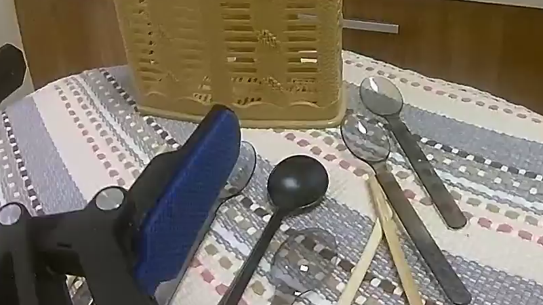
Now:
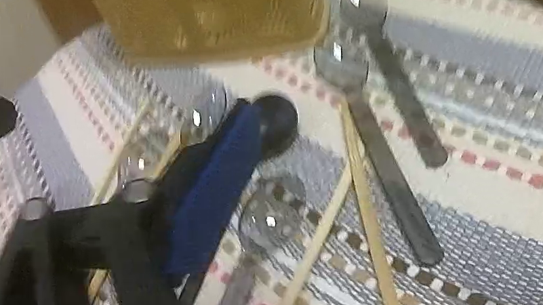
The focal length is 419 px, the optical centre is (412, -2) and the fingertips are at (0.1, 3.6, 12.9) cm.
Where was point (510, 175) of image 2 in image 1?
[521, 237]
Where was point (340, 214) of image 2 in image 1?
[372, 264]
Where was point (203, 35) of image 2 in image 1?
[230, 97]
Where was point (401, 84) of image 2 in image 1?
[420, 162]
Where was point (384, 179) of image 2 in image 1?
[413, 237]
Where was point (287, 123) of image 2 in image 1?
[318, 183]
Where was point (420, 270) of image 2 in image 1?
out of view
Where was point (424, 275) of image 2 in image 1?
out of view
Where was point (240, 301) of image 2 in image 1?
out of view
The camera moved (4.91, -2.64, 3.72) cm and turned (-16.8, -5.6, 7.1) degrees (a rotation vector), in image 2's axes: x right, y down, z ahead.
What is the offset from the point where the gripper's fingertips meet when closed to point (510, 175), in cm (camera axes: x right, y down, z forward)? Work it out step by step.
In image 1: (521, 237)
Lens distortion: too large to triangulate
Depth by eye ≈ 19.6 cm
Right of the camera ≈ 5.0 cm
Down from the camera ≈ 9.1 cm
From the fingertips = (right, down, depth) − fingertips = (5.0, 9.1, 19.6) − (0.1, 3.6, 12.9) = (4.9, 5.5, 6.7) cm
Is that point where the fingertips would close? no
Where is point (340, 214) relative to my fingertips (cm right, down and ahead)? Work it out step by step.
In image 1: (372, 264)
Lens distortion: too large to triangulate
Depth by eye ≈ 18.8 cm
Right of the camera ≈ -3.6 cm
Down from the camera ≈ 10.9 cm
From the fingertips = (right, down, depth) − fingertips = (-3.6, 10.9, 18.8) − (0.1, 3.6, 12.9) = (-3.7, 7.3, 5.9) cm
Is that point where the fingertips would close? no
